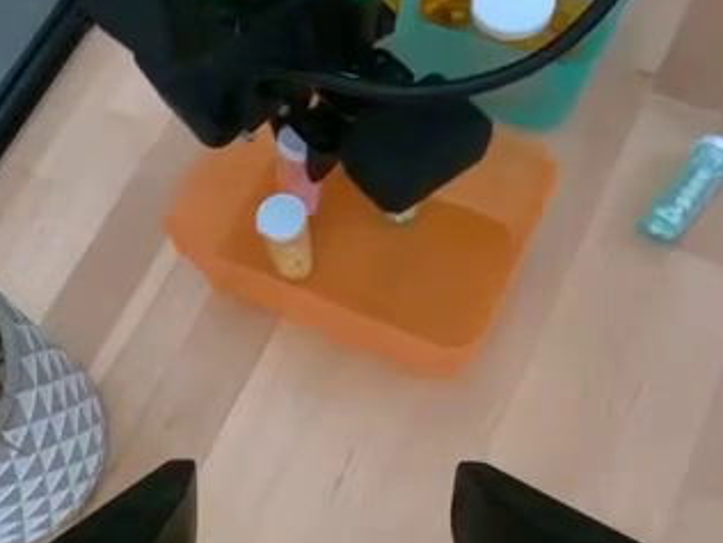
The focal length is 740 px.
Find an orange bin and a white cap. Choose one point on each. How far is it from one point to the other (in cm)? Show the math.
Orange bin: pixel (399, 294), depth ≈ 44.5 cm
White cap: pixel (506, 1), depth ≈ 42.2 cm
Difference in the image plane ≈ 17.5 cm
Depth difference = 44.5 − 42.2 = 2.3 cm
Total distance = √(difference in the image plane² + depth difference²) = √(17.5² + 2.3²) = 17.7 cm
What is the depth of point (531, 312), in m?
0.429
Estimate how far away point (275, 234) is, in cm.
40.3
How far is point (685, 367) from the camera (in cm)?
40.5
